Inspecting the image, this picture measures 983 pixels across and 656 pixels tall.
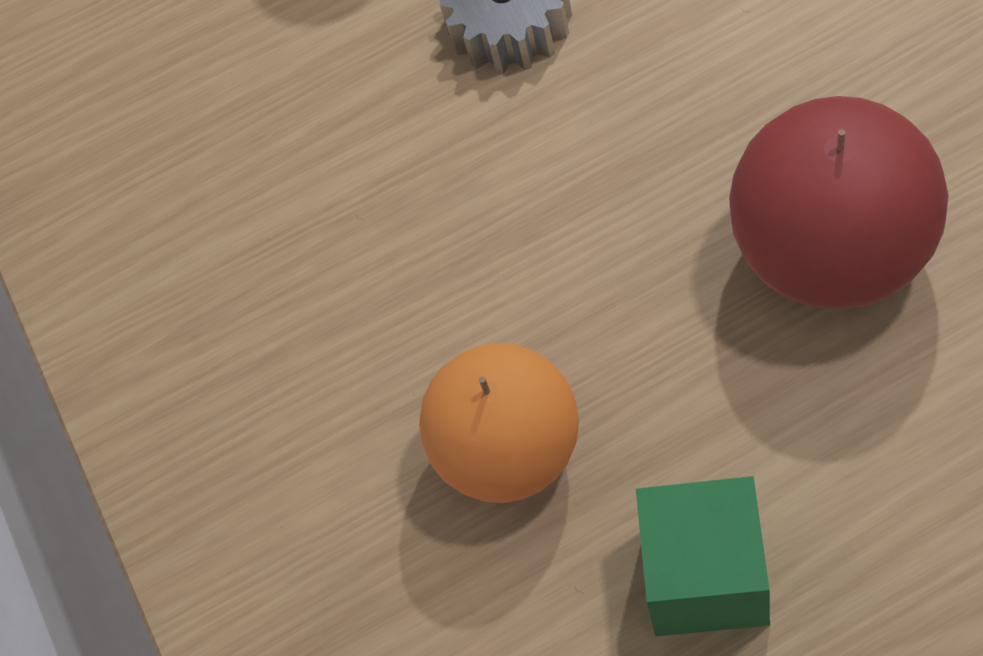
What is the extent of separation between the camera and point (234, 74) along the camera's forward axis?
71.1 centimetres

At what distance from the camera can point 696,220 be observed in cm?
63.4

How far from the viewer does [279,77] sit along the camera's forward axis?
2.315ft

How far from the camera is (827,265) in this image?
0.554 metres

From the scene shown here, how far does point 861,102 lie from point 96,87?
1.180ft

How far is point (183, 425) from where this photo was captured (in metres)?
0.629

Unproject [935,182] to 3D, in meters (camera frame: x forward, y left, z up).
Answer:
(0.558, -0.162, 0.053)

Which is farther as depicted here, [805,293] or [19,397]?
[19,397]

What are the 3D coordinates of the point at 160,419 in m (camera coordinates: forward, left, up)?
(0.632, 0.137, -0.038)

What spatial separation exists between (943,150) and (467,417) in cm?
23.6

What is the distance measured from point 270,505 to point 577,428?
129mm

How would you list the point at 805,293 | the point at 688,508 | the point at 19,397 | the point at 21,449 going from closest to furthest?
the point at 688,508 < the point at 805,293 < the point at 21,449 < the point at 19,397

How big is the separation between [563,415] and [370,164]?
17.6 cm

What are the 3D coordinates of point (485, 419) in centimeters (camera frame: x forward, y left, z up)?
(54.7, 0.2, -3.3)

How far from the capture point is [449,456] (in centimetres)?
55.4

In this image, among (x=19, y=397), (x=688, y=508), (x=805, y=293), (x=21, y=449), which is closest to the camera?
(x=688, y=508)

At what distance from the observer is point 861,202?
1.787ft

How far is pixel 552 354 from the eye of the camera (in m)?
0.616

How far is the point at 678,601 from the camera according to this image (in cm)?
52.1

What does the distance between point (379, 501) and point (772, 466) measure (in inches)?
6.00

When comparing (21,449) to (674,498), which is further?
(21,449)

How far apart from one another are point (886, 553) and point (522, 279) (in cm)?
18.4
